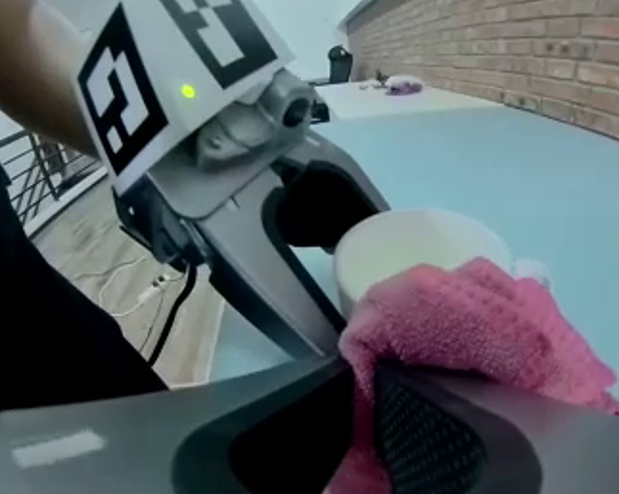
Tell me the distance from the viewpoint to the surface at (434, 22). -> 107.8 cm
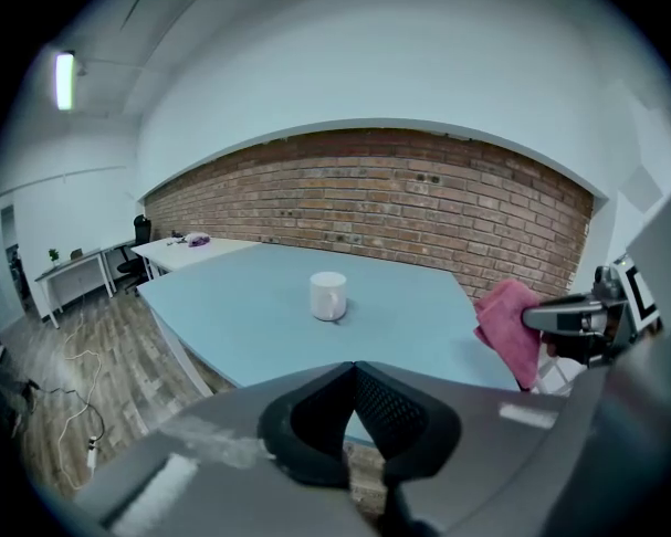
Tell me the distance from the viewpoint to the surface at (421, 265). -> 78.5 cm
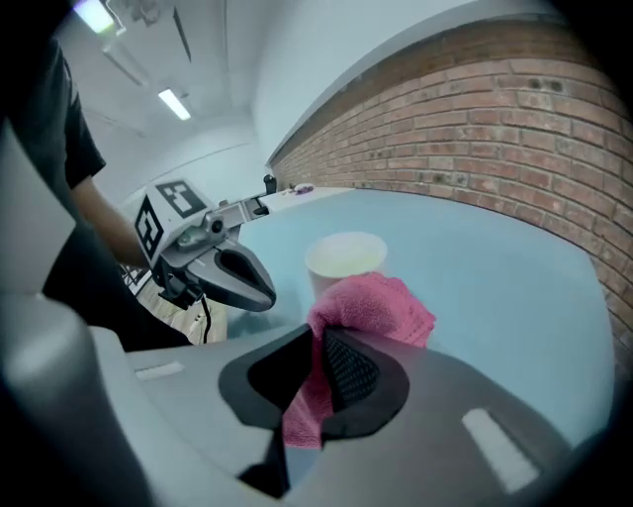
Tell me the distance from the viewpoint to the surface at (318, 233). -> 42.2 cm
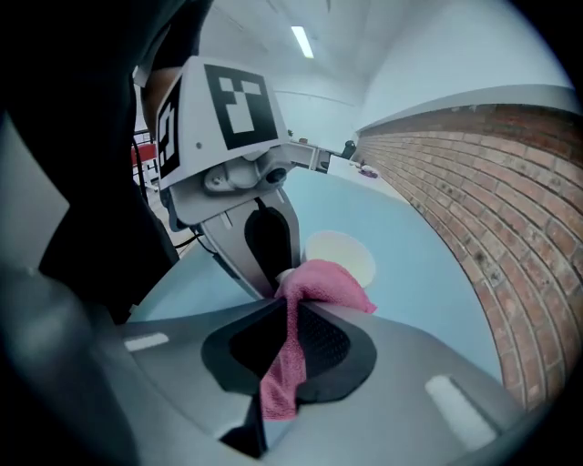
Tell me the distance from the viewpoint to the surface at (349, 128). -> 295.7 cm
